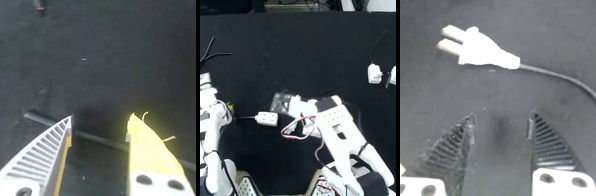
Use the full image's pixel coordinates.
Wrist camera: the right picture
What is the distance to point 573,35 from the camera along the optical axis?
13.7 centimetres

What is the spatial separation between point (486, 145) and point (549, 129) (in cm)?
7.5

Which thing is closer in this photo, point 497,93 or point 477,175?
point 497,93

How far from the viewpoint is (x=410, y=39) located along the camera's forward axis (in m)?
0.125

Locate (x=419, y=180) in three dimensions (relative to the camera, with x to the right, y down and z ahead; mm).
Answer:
(-31, 32, 72)

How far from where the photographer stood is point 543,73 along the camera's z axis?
0.146 meters

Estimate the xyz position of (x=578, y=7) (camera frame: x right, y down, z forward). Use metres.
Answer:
(0.055, -0.063, 0.129)

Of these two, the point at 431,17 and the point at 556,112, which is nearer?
the point at 431,17

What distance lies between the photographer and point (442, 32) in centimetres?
12.6

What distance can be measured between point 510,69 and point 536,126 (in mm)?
50

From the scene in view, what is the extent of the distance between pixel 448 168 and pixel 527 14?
108 mm

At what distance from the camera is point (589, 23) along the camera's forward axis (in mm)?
134

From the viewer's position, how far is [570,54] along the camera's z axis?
0.466 ft

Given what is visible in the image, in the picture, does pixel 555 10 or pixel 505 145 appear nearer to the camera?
pixel 555 10

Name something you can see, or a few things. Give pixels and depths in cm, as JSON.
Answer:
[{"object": "loose two-prong plug", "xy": [480, 51], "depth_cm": 13.0}]

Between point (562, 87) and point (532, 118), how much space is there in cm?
4.9

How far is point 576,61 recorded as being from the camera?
0.475ft

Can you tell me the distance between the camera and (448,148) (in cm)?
9.4
